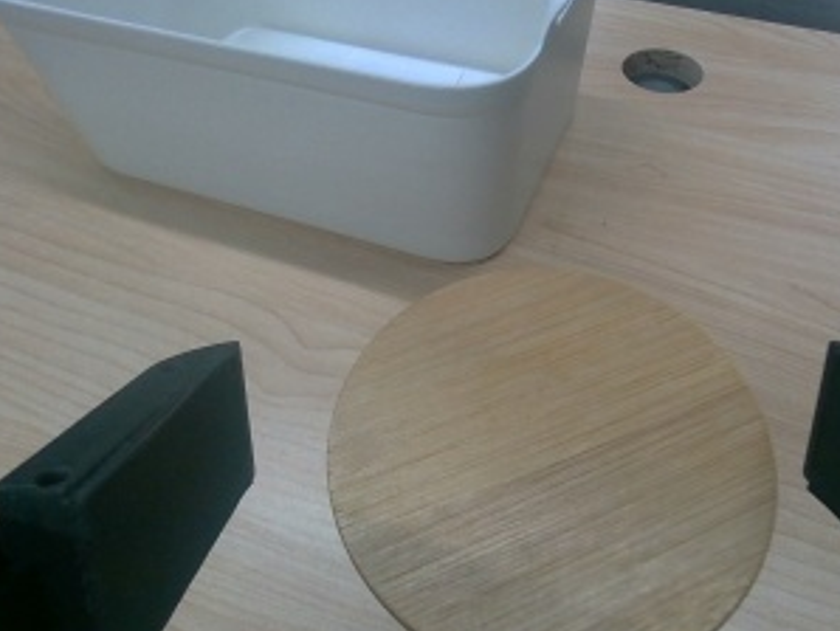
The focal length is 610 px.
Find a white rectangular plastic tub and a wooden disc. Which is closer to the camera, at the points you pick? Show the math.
White rectangular plastic tub: pixel (353, 108), depth ≈ 22.3 cm
Wooden disc: pixel (553, 471), depth ≈ 9.0 cm
Comparison: 9.0 < 22.3
Closer to the camera: wooden disc
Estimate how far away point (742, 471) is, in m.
0.090
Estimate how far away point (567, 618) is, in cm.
7.8
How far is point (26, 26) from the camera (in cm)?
25.2
